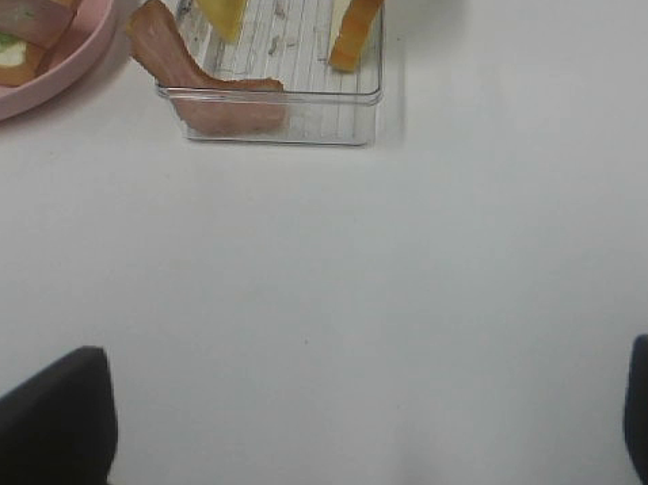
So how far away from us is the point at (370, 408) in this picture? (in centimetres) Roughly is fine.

around 34 cm

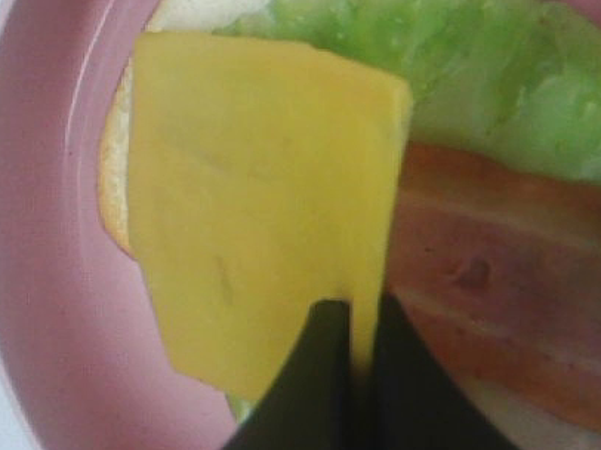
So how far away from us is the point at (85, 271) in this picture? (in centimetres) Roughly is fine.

around 20 cm

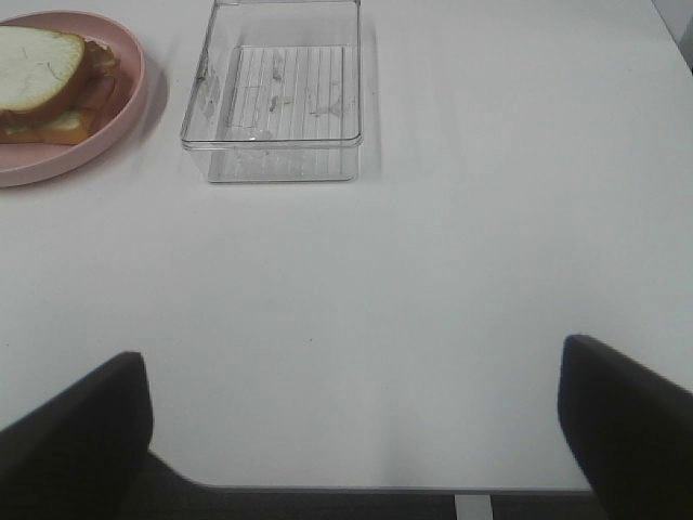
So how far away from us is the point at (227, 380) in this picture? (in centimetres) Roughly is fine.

around 34 cm

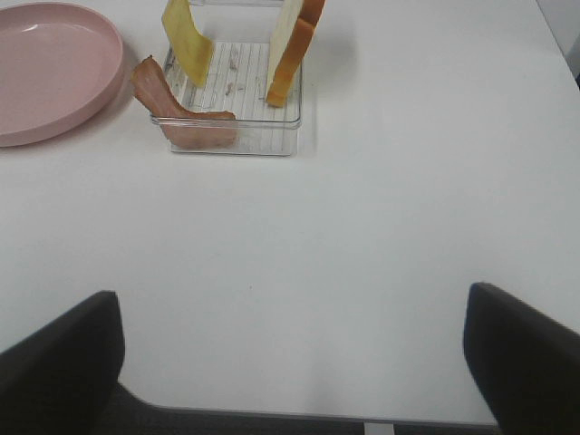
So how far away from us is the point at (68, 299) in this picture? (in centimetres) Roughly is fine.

around 34 cm

